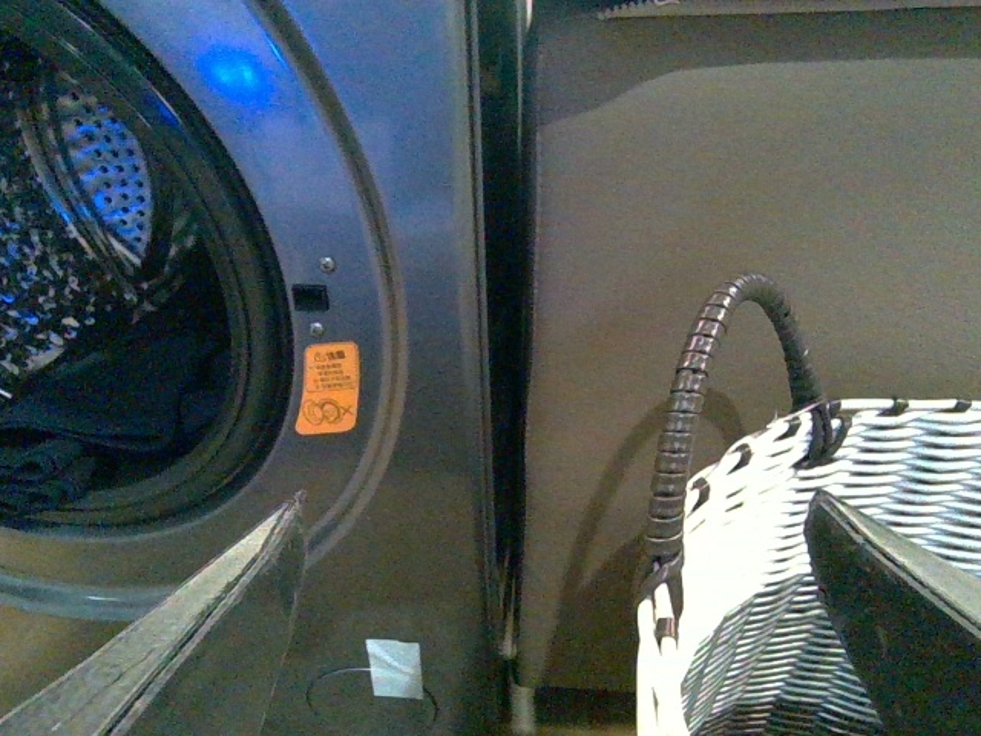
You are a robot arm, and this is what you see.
* **the basket seen at <751, 560> relative offset (hand frame):** Right: 12.8 cm; down: 17.2 cm; forward: 15.0 cm
